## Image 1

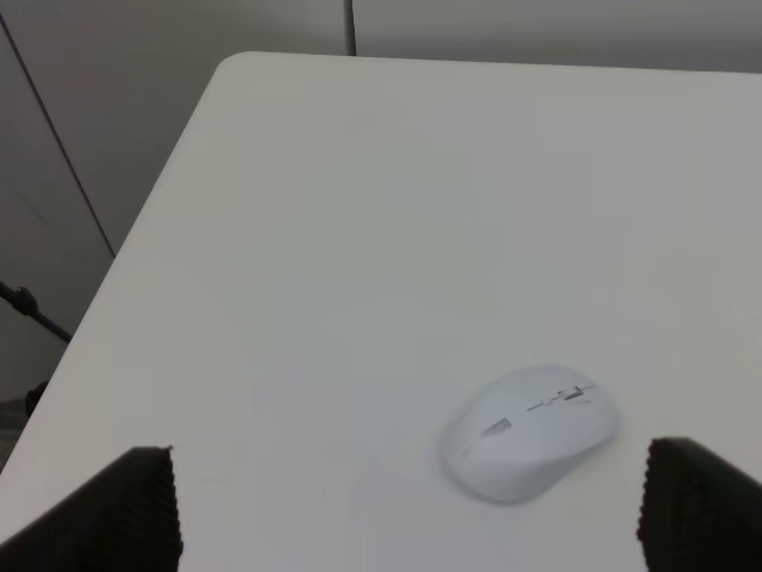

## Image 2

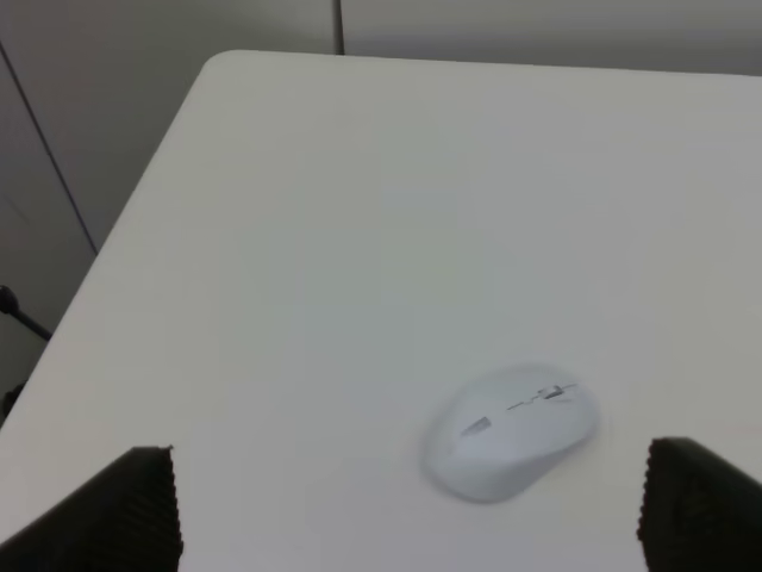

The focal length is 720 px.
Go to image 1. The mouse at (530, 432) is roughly 6.5 cm across.
